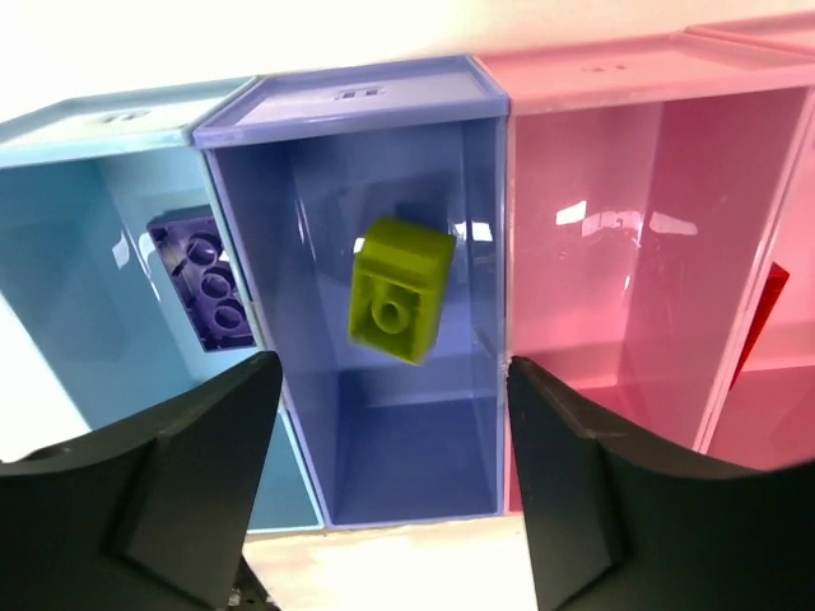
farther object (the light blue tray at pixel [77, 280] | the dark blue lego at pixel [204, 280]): The dark blue lego
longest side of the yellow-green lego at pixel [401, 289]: 2.0 inches
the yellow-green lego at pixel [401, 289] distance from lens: 7.4 inches
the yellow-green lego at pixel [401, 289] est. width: 1.3 inches
